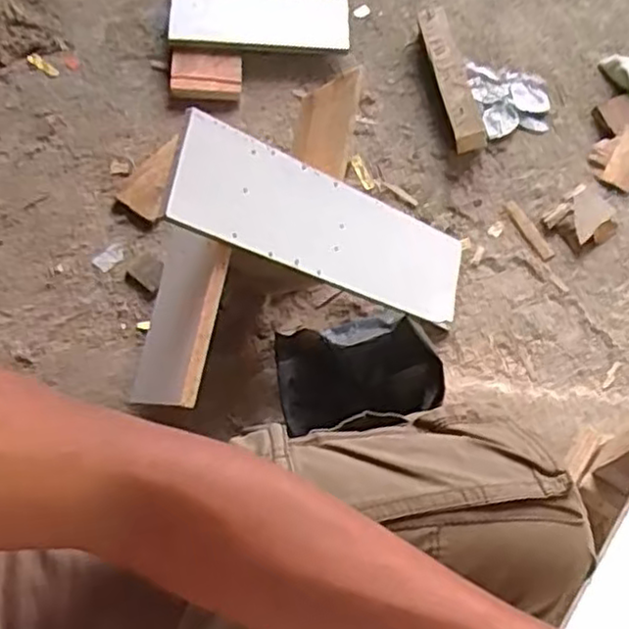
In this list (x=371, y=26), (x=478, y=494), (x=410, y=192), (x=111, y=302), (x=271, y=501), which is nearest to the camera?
(x=271, y=501)

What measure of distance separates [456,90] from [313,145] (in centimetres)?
25.5

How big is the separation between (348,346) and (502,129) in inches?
18.65

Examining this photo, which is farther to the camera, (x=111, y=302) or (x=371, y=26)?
(x=371, y=26)

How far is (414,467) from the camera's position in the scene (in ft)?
1.352

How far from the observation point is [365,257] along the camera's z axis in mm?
824

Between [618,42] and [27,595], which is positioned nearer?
[27,595]

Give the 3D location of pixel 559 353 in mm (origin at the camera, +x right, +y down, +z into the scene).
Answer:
(318, 50, 893)

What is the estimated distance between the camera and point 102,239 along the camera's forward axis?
92.8 centimetres

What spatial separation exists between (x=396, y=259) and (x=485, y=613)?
56.2 centimetres

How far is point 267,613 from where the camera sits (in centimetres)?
34.3

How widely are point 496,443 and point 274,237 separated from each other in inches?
15.48

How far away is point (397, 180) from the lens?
3.282 ft

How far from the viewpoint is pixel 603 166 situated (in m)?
1.005

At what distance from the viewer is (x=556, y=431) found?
834mm

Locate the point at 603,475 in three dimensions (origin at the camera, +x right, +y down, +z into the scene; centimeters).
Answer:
(30.7, 17.1, 73.5)

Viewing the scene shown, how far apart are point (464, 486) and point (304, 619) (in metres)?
0.119

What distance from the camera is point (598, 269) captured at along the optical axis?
94.4 centimetres

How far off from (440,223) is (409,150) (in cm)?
12.8

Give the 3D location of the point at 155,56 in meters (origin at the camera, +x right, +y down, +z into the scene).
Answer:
(-0.235, -0.382, 1.039)

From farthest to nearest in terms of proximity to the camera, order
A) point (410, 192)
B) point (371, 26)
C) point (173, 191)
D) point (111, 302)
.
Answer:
point (371, 26)
point (410, 192)
point (111, 302)
point (173, 191)

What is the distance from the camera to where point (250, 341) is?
0.886 meters

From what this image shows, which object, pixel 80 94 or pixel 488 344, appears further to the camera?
pixel 80 94
